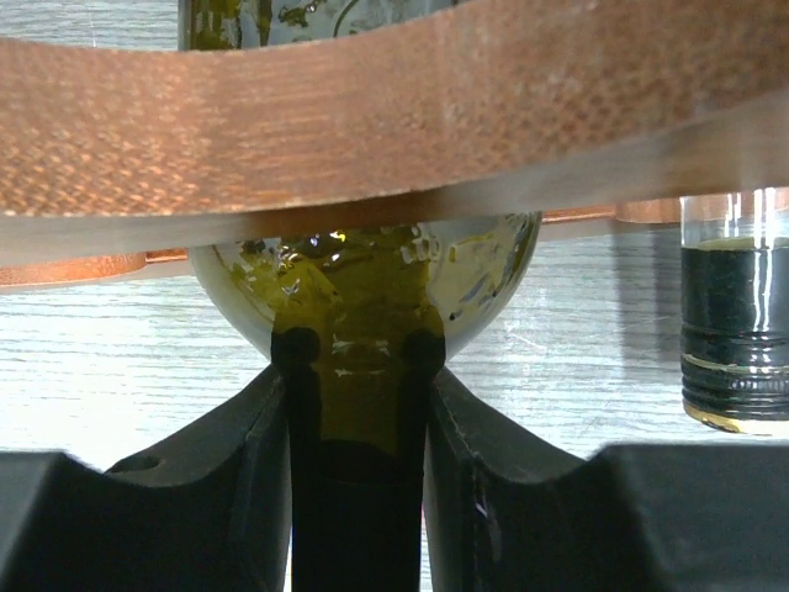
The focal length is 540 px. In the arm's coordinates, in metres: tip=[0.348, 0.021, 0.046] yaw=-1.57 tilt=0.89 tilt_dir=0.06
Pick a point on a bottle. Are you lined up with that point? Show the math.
Bottle: at (748, 228)
Going straight down, the gripper lands at: (360, 367)
Offset right in the picture ≈ 0.094 m
Offset up in the picture ≈ 0.036 m
Picture right, in the arm's axes = (cos(yaw), sin(yaw)) = (cos(-1.57), sin(-1.57)) = (0.001, -1.000)
Picture up, in the arm's axes = (-sin(yaw), cos(yaw)) = (1.000, 0.001)
Move = offset right × picture right + offset up × picture up = 0.094 × (0.001, -1.000) + 0.036 × (1.000, 0.001) = (0.036, -0.094) m
New position = tip + move = (0.348, 0.021) + (0.036, -0.094) = (0.384, -0.073) m
Distance to move = √(0.036² + (-0.094)²) = 0.101 m
Lined up (within 0.02 m)? 0.101 ≥ 0.02, so no
